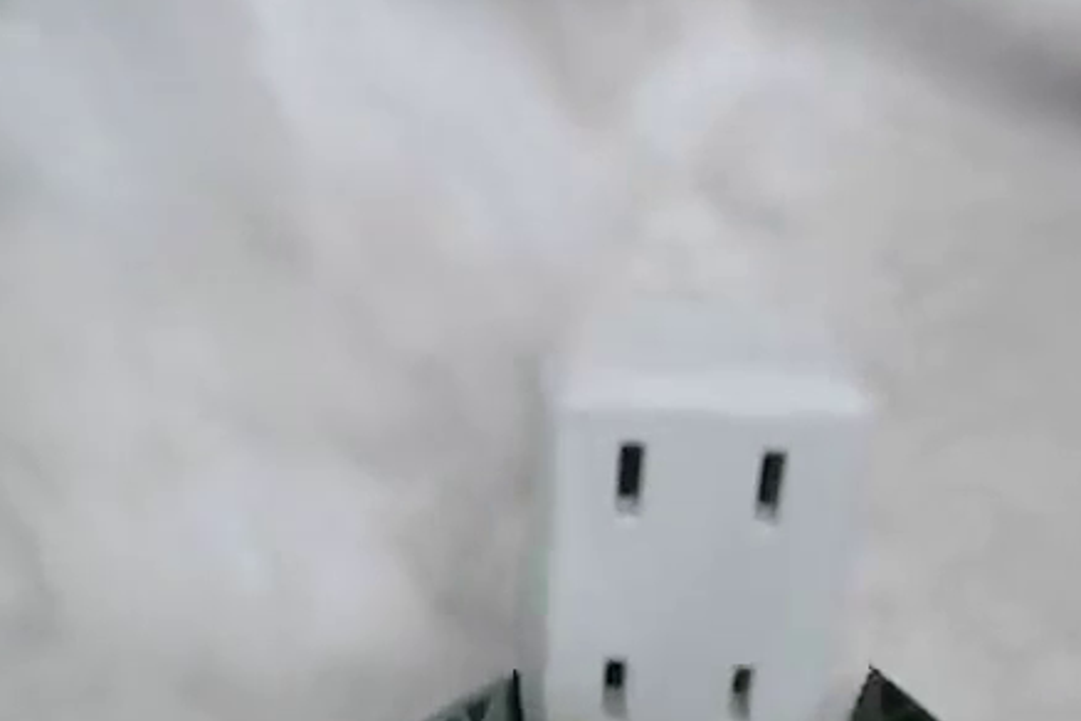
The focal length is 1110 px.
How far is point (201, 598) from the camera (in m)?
0.127
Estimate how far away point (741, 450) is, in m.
0.095
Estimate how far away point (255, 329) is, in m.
0.114
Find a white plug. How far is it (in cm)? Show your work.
Position in the image: (699, 485)
Opposite edges: (536, 558), (846, 584)
Span in the image = √((846 − 536)² + (584 − 558)²) = 311 px
Actual span ≈ 2.8 cm
Depth = focal length × actual span / span in the image = 1110 × 2.8 / 311 = 10.0 cm
